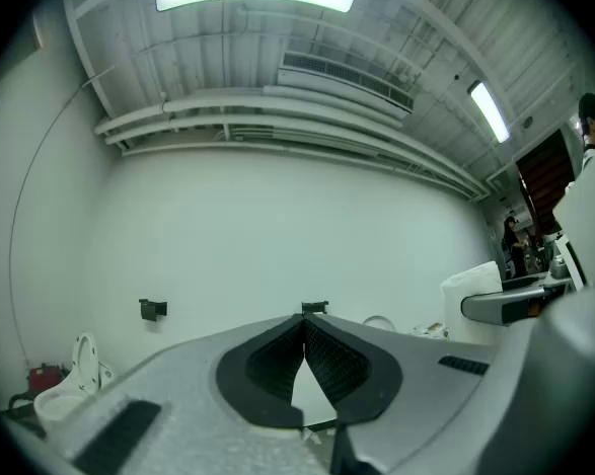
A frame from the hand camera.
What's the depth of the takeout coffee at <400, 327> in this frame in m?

Takeout coffee not found.

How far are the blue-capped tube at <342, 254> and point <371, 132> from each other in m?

Not in frame.

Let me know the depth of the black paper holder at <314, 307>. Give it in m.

~1.05 meters.

